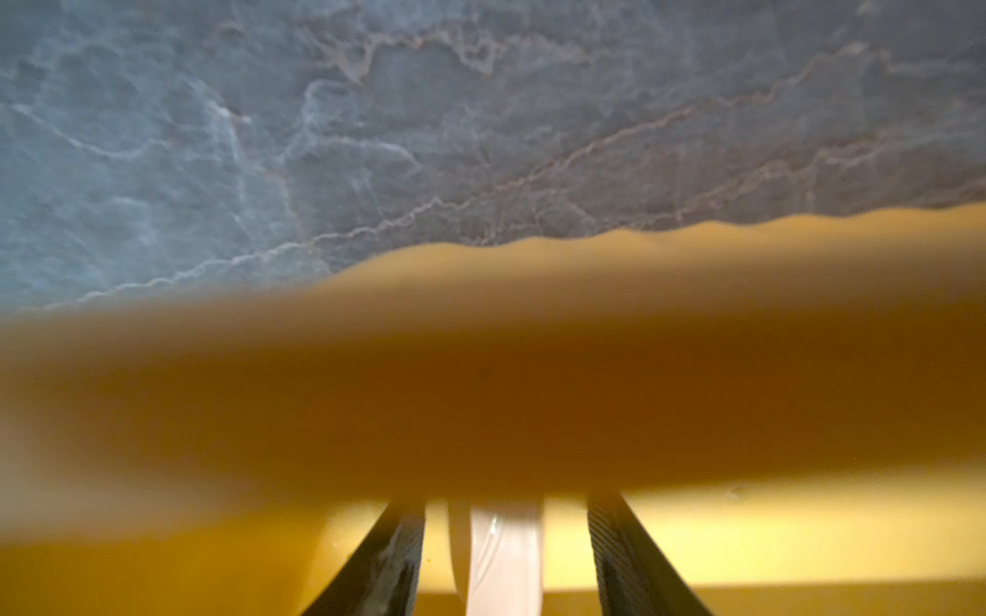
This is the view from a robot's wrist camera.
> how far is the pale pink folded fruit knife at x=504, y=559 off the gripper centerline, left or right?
Right: 0.1 centimeters
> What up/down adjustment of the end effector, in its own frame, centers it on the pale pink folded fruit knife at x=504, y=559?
Down: 1.1 centimeters
